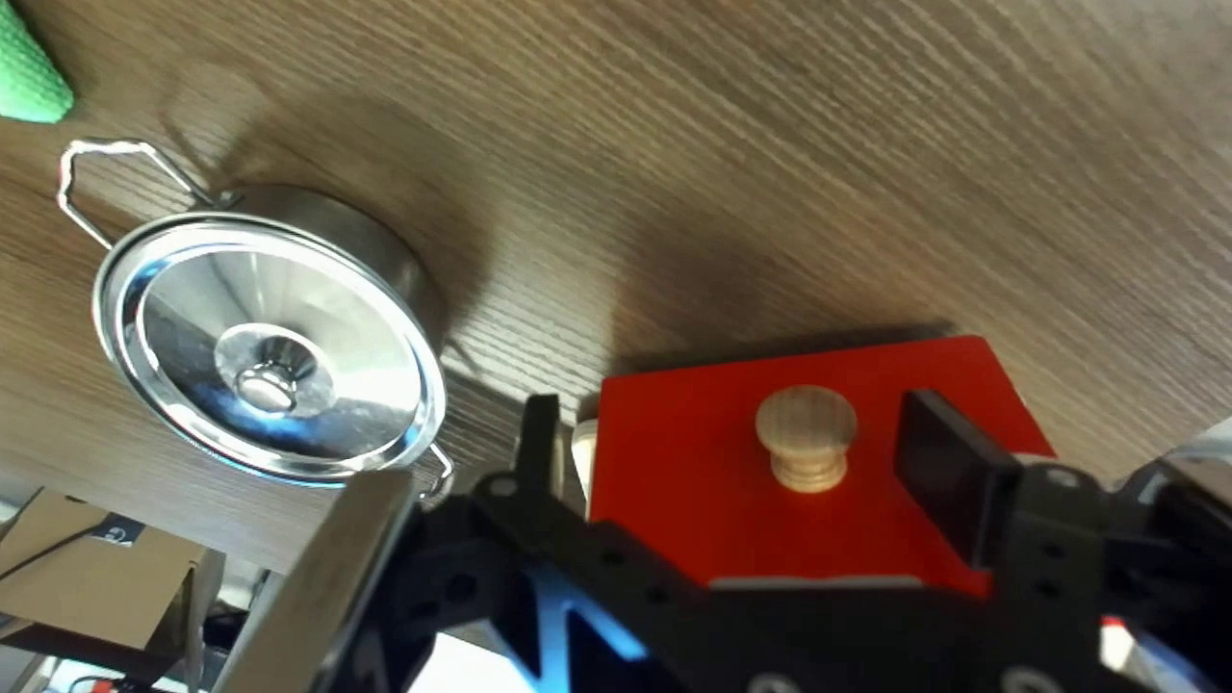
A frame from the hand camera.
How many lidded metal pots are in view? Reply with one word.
One
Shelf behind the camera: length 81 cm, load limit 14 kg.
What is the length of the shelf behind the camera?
The shelf behind the camera is 81 cm long.
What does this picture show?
A robot gripper is positioned over a red object with a round wooden knob, next to a lidded metal pot on a wooden surface.
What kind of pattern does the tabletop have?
Streaky wood grain
Would the round wooden knob seen at [807, 423] make it through a 0.05 meters-wide passage?
Yes.
